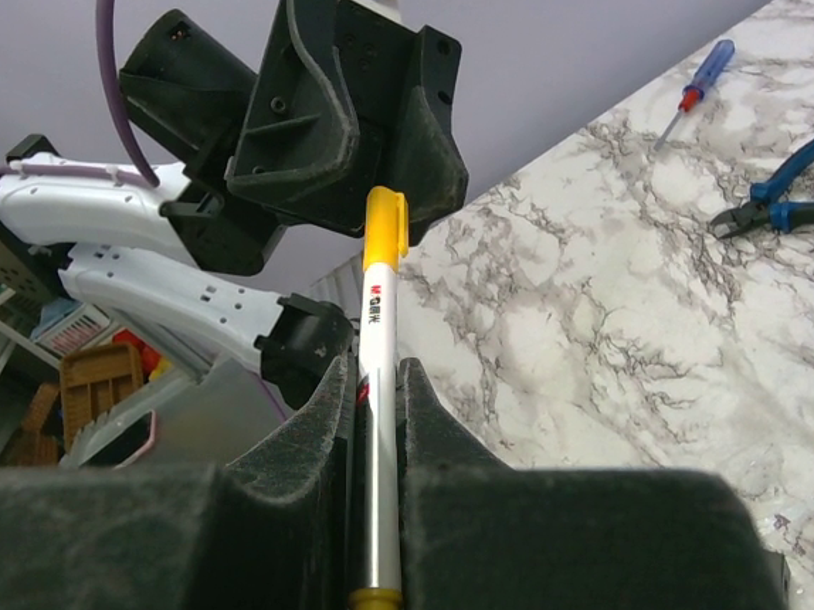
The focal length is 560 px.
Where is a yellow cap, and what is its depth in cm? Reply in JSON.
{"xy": [386, 207], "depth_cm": 18.5}
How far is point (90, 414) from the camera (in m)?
2.02
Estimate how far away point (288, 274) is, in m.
0.82
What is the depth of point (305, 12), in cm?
21.6
